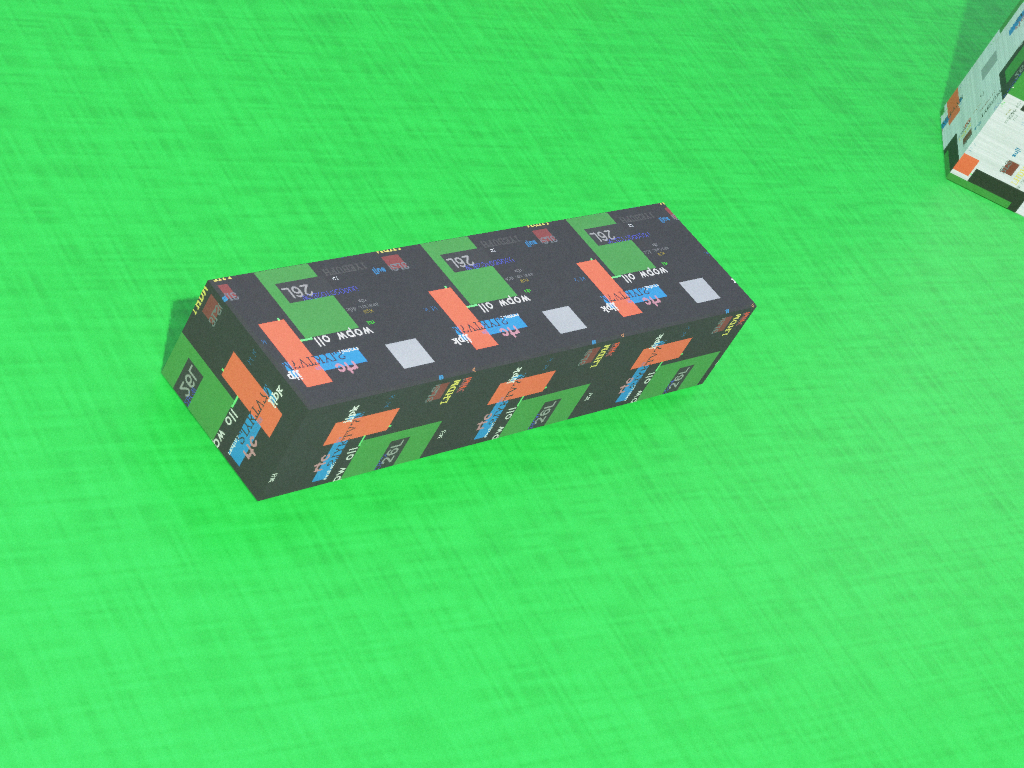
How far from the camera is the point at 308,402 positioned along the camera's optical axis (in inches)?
23.20

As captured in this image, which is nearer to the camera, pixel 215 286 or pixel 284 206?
pixel 215 286

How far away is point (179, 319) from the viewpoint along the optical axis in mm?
649

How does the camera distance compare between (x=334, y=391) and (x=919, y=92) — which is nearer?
(x=334, y=391)

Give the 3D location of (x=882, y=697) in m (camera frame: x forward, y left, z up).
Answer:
(0.671, -0.108, -0.092)

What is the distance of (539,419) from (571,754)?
123 millimetres

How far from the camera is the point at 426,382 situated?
61.9 centimetres

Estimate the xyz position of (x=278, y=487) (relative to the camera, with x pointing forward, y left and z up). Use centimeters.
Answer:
(61.0, 6.2, -2.8)

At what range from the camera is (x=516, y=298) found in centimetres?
66.5

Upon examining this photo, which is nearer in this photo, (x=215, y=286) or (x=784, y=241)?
(x=215, y=286)

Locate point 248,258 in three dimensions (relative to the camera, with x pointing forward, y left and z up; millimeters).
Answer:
(684, 78, 37)

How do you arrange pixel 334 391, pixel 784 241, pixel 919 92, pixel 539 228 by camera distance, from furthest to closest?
pixel 919 92 → pixel 784 241 → pixel 539 228 → pixel 334 391

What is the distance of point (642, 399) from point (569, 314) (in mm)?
61

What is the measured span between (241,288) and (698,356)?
17.4cm

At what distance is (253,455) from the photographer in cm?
60.7

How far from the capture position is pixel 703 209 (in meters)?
0.825

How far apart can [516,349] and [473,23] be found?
0.235 metres

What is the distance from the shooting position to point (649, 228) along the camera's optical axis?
2.382 feet

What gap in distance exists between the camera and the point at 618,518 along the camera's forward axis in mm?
675

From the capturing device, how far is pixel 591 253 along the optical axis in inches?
27.57

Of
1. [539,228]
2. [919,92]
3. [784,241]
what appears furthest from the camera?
[919,92]

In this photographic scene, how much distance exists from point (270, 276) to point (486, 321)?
66 millimetres

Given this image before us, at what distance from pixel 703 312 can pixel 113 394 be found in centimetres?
19.0
